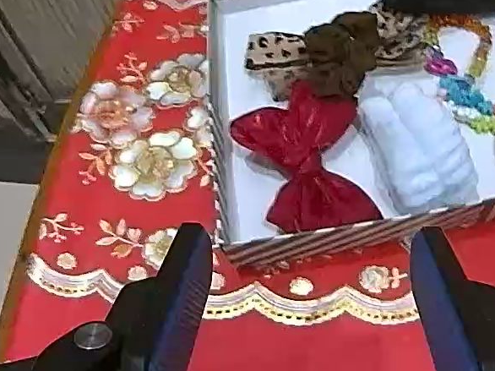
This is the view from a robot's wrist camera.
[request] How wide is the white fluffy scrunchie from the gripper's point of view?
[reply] Close to 5.3 centimetres.
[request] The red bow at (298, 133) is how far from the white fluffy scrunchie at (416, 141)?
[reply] Roughly 7.3 centimetres in a straight line.
